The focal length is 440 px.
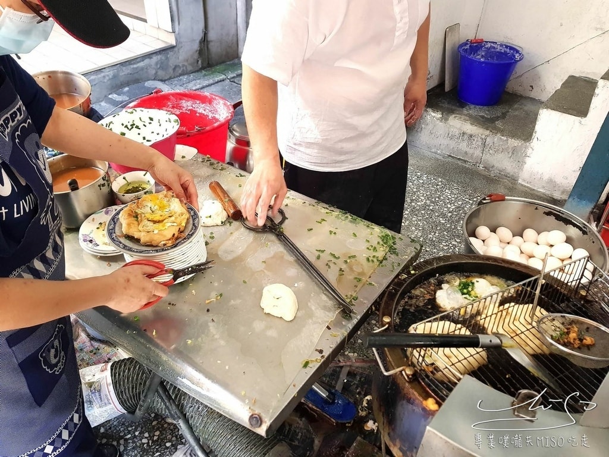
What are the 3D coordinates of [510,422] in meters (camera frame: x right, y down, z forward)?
(0.39, 0.37, 0.84)

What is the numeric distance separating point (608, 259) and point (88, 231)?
8.45 feet

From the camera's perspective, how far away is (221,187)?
179cm

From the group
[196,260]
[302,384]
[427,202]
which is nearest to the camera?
[302,384]

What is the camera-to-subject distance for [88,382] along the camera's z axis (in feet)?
6.49

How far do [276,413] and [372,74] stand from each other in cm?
130

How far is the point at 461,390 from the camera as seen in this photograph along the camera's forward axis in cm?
89

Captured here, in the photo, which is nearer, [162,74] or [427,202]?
[427,202]

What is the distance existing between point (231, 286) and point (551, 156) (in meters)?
3.17

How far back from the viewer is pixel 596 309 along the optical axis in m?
1.45

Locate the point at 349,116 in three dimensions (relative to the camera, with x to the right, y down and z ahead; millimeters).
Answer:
(191, -468, 1842)

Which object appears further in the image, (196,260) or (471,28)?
(471,28)

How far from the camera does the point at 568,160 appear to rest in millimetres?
3482

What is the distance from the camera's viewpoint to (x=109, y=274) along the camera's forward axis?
1184 mm

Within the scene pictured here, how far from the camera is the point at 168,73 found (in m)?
4.70

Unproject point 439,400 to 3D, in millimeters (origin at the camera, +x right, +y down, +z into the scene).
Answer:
(359, 459, 1171)

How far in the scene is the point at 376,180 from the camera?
83.7 inches

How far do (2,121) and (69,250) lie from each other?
0.53 m

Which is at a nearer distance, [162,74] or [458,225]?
[458,225]

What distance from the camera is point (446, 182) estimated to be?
3.87 m

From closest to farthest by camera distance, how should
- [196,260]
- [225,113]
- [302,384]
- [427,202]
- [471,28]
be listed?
[302,384] < [196,260] < [225,113] < [427,202] < [471,28]

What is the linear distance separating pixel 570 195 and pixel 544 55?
5.61 feet

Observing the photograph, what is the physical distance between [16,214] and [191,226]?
1.53 feet
